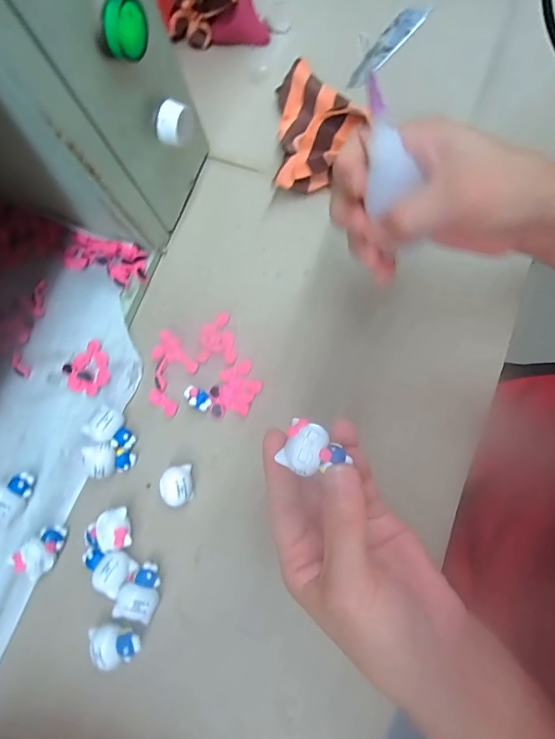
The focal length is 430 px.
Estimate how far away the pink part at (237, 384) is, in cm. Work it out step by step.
Opposite edges: (244, 359), (243, 417)
Physical size ≈ 4.3 cm
Apparent size = √((244 − 243)² + (417 − 359)²) = 58 px
Distance = focal length × physical size / apparent size = 430 × 4.3 / 58 = 31.9 cm
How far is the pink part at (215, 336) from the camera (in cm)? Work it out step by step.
Opposite edges: (226, 312), (226, 365)
Physical size ≈ 4.0 cm
Apparent size = 365 − 312 = 53 px
Distance = focal length × physical size / apparent size = 430 × 4.0 / 53 = 32.5 cm
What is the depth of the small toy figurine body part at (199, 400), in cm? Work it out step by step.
Opposite edges: (183, 393), (212, 405)
Physical size ≈ 2.3 cm
Apparent size = √((212 − 183)² + (405 − 393)²) = 31 px
Distance = focal length × physical size / apparent size = 430 × 2.3 / 31 = 31.9 cm
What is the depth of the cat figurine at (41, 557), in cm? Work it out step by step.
Opposite edges: (15, 573), (66, 529)
Physical size ≈ 4.6 cm
Apparent size = √((66 − 15)² + (573 − 529)²) = 67 px
Distance = focal length × physical size / apparent size = 430 × 4.6 / 67 = 29.5 cm
